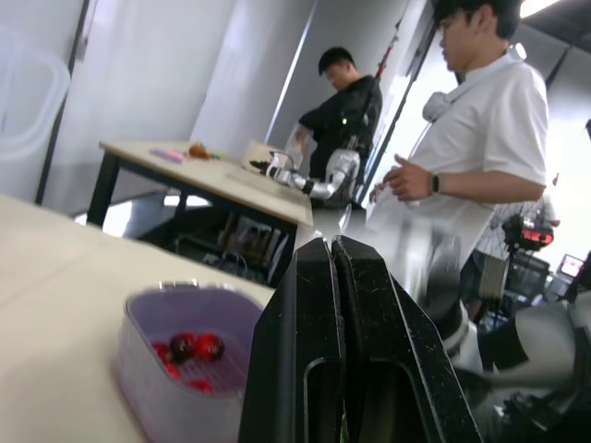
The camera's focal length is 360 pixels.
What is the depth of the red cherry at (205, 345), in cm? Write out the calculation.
Physical size ≈ 3.1 cm
Opposite edges: (196, 341), (222, 352)
Apparent size = √((222 - 196)² + (352 - 341)²) = 28 px
Depth = focal length × physical size / apparent size = 360 × 3.1 / 28 = 39.9 cm
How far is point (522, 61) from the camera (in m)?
0.93
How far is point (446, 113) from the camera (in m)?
0.98
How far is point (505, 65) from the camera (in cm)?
93.4
